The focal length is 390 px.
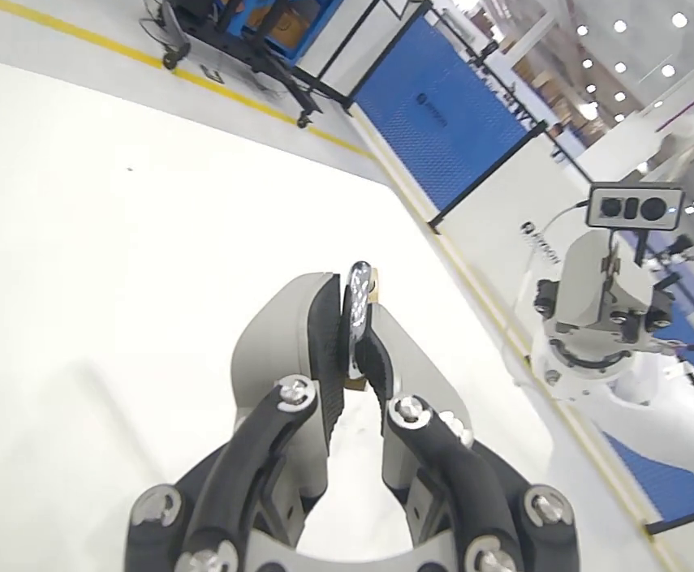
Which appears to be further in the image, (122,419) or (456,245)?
(456,245)

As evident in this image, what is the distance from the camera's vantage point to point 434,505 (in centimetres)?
7.4

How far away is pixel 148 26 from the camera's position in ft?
6.83

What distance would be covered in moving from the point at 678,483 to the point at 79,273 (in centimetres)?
373.7

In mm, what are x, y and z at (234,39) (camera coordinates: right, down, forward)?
(-667, -1456, 2362)

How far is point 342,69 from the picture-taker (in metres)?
3.38

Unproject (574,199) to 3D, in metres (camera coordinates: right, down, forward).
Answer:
(1.615, -0.620, 2.719)

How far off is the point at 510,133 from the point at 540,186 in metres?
0.48

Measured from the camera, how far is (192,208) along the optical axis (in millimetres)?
354

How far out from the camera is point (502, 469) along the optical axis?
0.08 m

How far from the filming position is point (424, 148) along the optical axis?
10.975ft

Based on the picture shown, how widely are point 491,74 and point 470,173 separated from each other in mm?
738

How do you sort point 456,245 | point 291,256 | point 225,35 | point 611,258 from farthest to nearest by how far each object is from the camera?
point 456,245 > point 225,35 > point 291,256 > point 611,258

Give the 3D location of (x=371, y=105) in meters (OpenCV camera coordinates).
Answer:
(0.219, -1.612, 3.567)

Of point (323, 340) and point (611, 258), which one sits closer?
point (323, 340)

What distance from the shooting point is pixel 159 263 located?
0.29 metres

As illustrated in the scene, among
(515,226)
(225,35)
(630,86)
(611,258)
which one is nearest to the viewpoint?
(611,258)

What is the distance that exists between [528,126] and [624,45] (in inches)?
137.70

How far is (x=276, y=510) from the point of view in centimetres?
7.7

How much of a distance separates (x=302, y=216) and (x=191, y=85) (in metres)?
1.94

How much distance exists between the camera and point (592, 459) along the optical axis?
2.81 meters

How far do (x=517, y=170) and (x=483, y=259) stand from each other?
0.71 m
